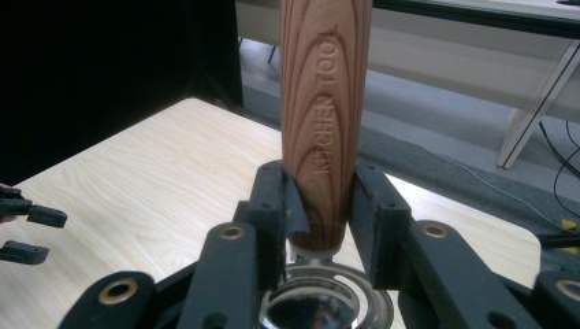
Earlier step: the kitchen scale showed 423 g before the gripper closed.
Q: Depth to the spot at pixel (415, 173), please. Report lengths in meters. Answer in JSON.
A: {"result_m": 1.608}
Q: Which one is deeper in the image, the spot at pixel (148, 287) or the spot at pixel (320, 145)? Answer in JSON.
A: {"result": "spot at pixel (320, 145)"}
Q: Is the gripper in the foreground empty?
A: No, it has an object between its fingers.
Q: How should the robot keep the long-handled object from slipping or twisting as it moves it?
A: It should keep a firm, centered grip on the handle and move slowly and smoothly.
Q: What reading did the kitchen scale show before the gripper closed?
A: The scale showed 423 g.
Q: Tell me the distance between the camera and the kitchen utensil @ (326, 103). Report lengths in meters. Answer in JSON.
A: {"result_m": 0.083}
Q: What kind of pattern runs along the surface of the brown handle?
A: It has a wood-grain pattern of dark, curving lines.
